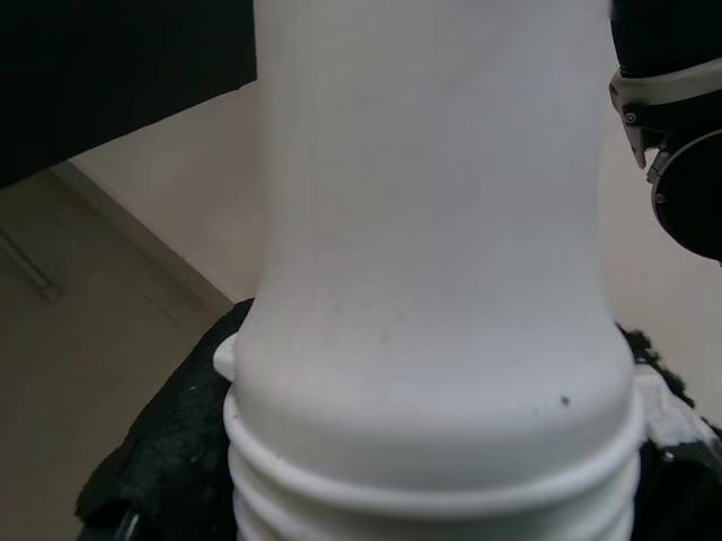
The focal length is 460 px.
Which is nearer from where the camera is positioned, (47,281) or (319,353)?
(319,353)

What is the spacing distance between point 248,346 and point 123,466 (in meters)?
0.021

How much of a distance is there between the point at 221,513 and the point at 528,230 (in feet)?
0.184

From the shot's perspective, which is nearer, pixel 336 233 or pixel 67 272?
pixel 336 233

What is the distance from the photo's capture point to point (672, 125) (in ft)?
0.638

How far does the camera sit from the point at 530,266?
0.199 ft

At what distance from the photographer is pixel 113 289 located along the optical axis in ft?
2.588

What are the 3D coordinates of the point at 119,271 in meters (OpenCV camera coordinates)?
(-0.427, 0.001, 0.800)

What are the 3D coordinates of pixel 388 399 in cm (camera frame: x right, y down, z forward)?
(0.3, 1.6, 5.6)

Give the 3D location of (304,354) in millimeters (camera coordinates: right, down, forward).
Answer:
(-8, 11, 61)

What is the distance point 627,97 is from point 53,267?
2.795ft

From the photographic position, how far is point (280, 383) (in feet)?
0.198

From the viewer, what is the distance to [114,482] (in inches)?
2.23

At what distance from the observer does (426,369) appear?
0.057m

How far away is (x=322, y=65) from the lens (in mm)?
60

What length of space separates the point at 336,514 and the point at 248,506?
0.013m

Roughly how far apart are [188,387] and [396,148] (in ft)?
0.146

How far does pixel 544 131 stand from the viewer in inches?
2.31

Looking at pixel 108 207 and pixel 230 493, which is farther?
pixel 108 207

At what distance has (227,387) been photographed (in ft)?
0.222

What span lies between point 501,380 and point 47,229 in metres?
0.910
